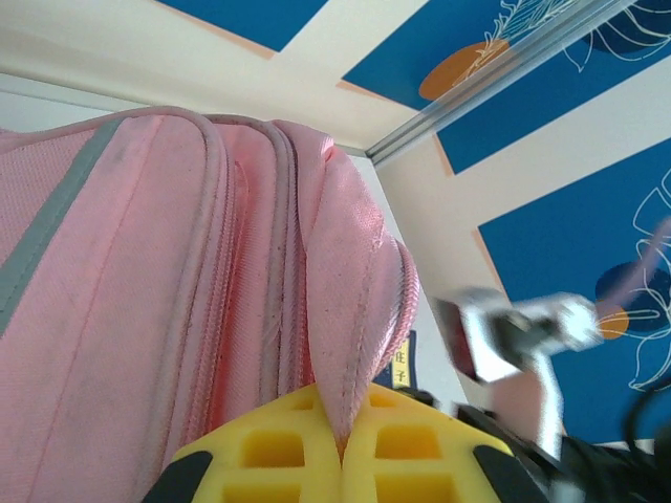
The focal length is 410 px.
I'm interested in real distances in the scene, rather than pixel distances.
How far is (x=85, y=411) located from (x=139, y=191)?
6.7 centimetres

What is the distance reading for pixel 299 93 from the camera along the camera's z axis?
61.3 centimetres

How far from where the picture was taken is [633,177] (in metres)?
0.635

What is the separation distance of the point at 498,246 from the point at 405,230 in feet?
0.651

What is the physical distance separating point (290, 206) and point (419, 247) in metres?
0.774

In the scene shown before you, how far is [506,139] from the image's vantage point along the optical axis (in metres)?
0.748

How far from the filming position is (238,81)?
542mm

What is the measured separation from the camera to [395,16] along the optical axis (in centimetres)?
52.7

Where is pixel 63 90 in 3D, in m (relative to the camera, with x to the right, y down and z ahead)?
(-0.288, -0.170, 0.431)

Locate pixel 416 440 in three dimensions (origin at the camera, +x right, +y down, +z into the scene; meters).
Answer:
(0.014, 0.033, 0.072)

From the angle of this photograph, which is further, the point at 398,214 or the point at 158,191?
the point at 398,214

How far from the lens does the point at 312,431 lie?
0.229 feet

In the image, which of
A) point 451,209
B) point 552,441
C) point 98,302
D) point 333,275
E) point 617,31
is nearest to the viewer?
point 333,275

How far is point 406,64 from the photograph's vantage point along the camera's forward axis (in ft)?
2.098

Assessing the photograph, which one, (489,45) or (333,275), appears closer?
(333,275)

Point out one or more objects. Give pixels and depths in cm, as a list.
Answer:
- student bag [156, 261]: 11.9 cm

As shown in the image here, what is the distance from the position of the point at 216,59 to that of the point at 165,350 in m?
0.473

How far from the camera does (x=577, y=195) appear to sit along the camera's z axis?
2.243 ft
